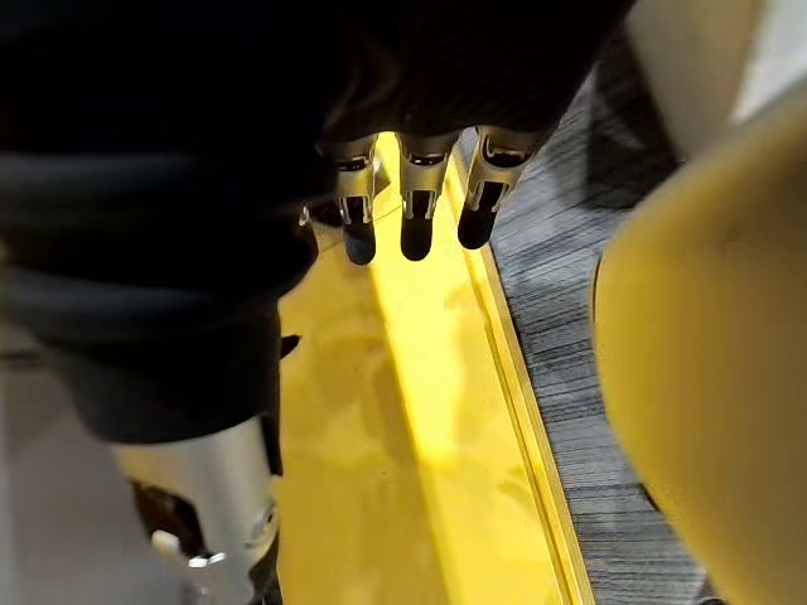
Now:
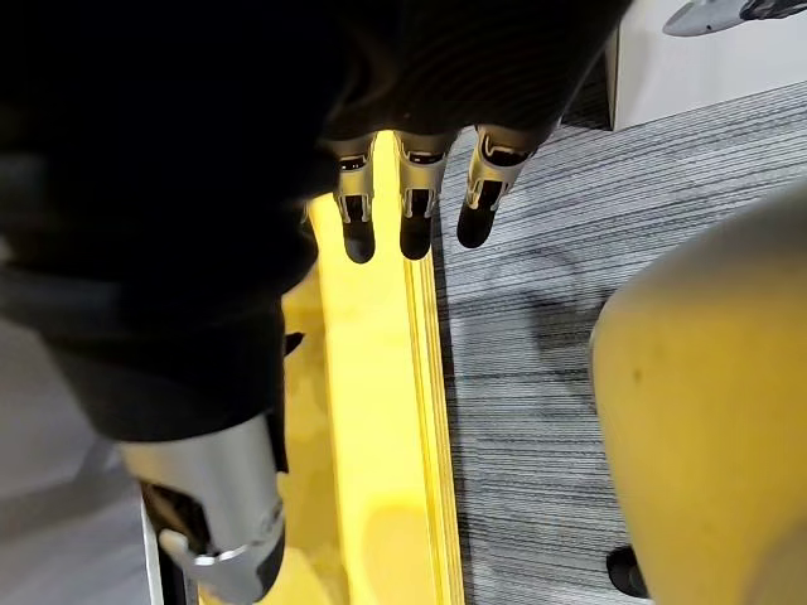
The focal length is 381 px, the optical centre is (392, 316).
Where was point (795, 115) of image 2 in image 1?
out of view
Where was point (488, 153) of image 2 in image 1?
on the gripper
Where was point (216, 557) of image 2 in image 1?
on the gripper
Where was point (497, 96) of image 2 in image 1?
on the gripper
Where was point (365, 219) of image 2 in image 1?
on the gripper
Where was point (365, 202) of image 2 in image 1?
on the gripper
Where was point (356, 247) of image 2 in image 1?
on the gripper
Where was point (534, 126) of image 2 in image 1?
on the gripper
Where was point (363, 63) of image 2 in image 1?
on the gripper
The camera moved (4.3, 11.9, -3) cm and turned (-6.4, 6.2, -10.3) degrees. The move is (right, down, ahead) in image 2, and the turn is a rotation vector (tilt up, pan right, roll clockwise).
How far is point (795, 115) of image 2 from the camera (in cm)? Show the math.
Same point in image 1: out of view, so can't triangulate
Depth ≈ 39.4 cm
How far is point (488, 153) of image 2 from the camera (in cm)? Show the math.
Same point in image 1: it moves with the camera, so can't triangulate
Depth ≈ 11.0 cm
